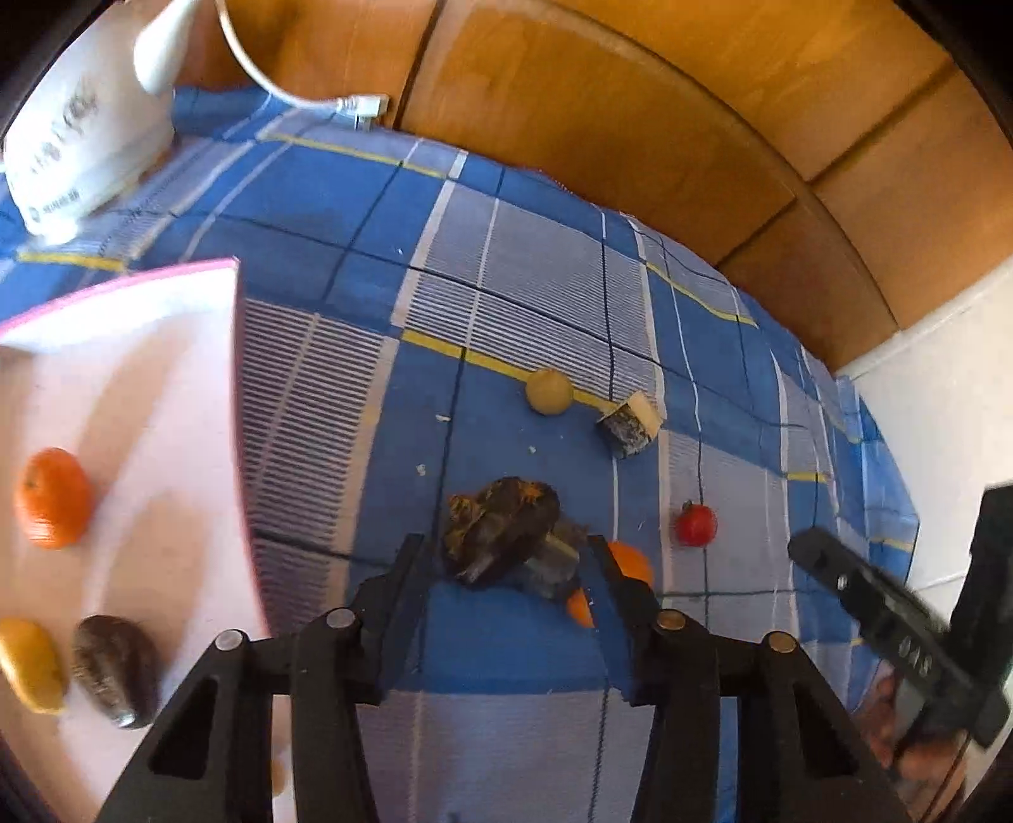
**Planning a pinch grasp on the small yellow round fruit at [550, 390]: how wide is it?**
2.5 centimeters

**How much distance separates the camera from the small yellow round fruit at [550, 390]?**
19.3 centimeters

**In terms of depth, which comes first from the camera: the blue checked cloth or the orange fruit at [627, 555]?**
the orange fruit

